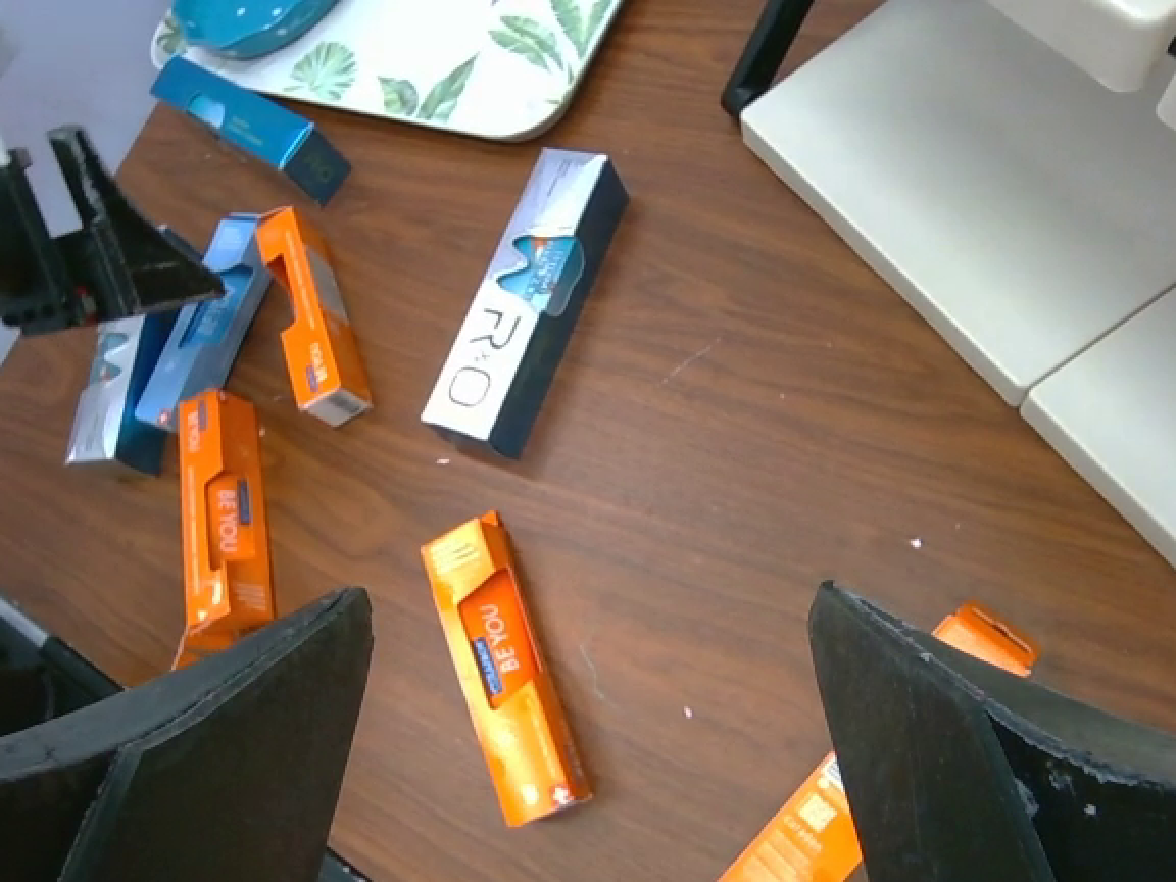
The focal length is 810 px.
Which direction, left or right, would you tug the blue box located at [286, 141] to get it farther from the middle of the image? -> Left.
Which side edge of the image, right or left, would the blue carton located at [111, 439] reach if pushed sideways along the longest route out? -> Right.
